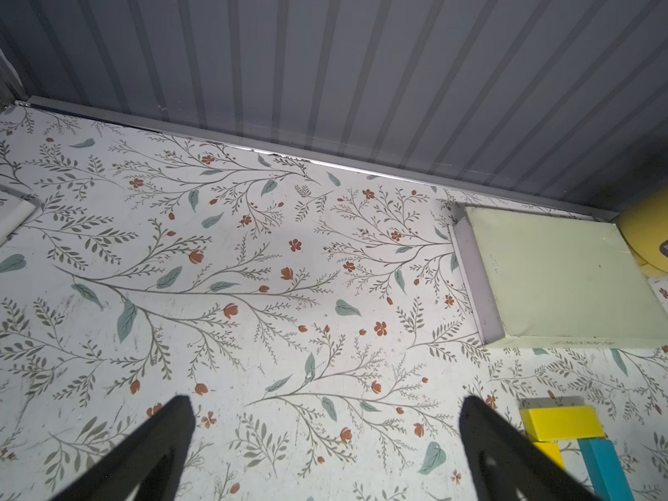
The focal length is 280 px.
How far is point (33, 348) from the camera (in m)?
0.251
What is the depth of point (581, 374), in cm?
35.6
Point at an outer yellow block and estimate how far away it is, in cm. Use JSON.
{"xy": [557, 423], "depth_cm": 30.5}
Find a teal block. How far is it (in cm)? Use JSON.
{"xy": [607, 477], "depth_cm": 28.8}
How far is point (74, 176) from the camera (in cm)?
34.0
